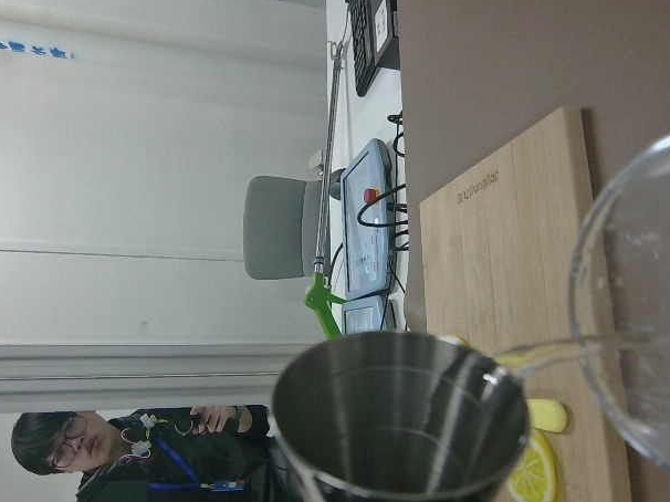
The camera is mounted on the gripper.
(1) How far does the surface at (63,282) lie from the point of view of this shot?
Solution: Close to 228.5 centimetres.
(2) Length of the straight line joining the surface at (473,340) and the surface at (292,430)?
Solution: Best guess: 34.1 centimetres.
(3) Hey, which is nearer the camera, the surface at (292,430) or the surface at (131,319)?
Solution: The surface at (292,430) is in front.
